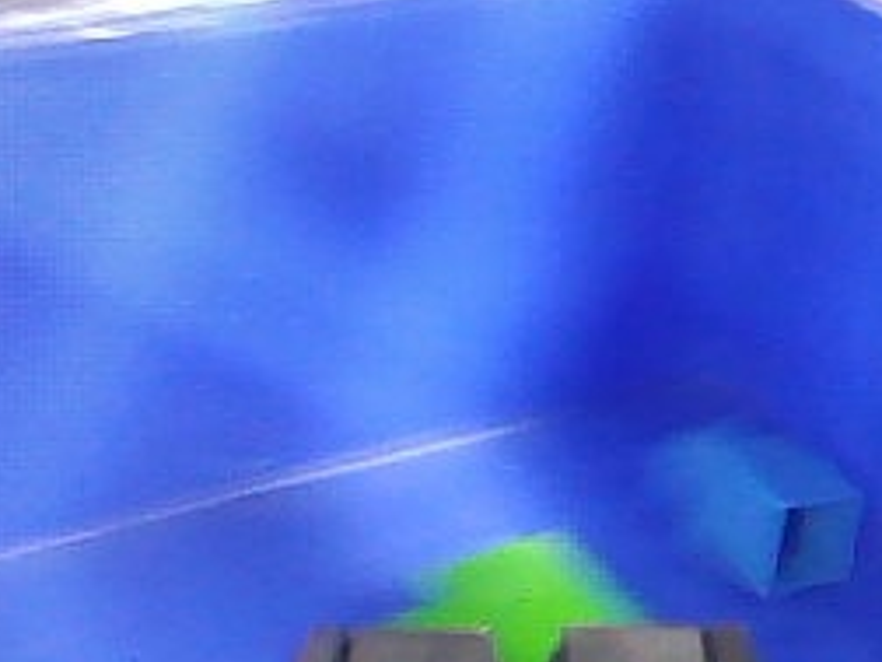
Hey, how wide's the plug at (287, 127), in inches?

not visible

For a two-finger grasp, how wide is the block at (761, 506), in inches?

1.9 inches

